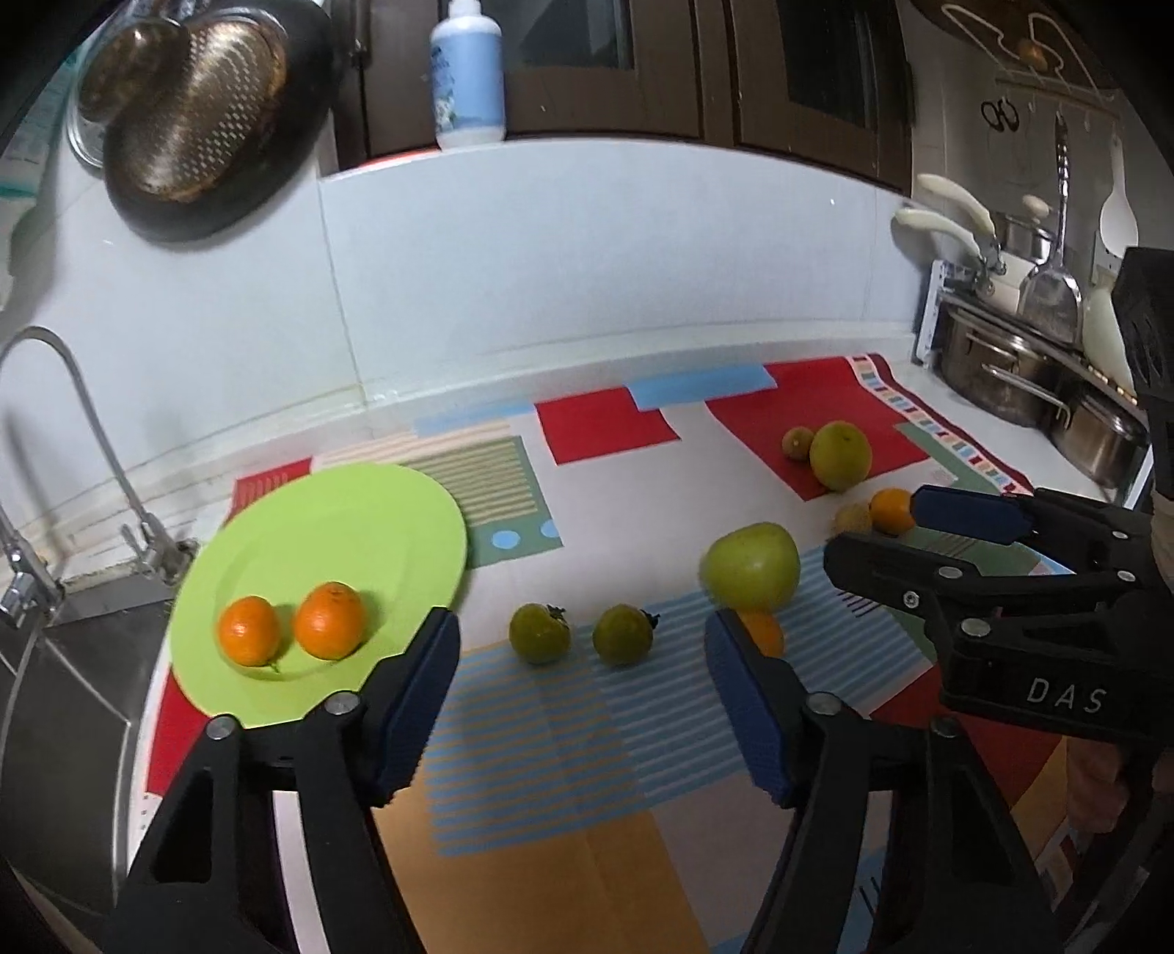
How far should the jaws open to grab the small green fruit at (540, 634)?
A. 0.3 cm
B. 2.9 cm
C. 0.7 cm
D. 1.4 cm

B. 2.9 cm

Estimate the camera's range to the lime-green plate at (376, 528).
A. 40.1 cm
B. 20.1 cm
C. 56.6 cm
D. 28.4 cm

D. 28.4 cm

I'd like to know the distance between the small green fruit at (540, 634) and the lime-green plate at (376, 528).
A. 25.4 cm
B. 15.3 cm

B. 15.3 cm

